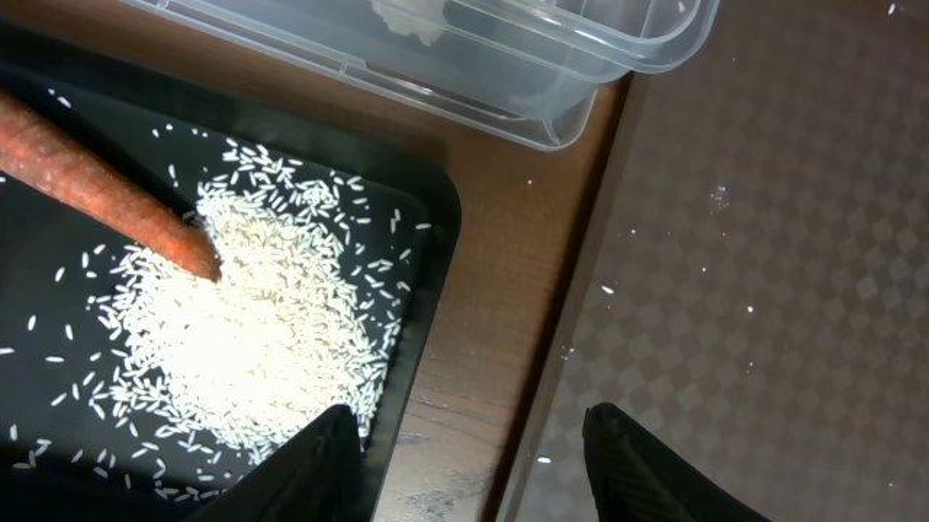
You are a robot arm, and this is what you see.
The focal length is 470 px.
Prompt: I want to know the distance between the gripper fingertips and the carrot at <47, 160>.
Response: About 20.3 centimeters.

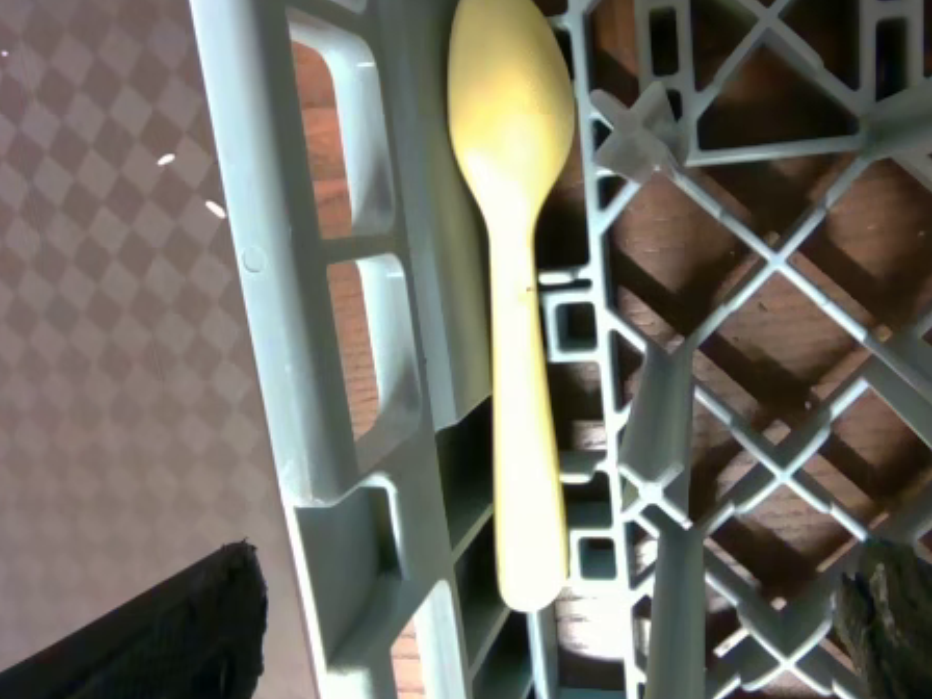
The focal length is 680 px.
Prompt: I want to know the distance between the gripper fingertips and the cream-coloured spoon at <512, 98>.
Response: About 10.6 centimeters.

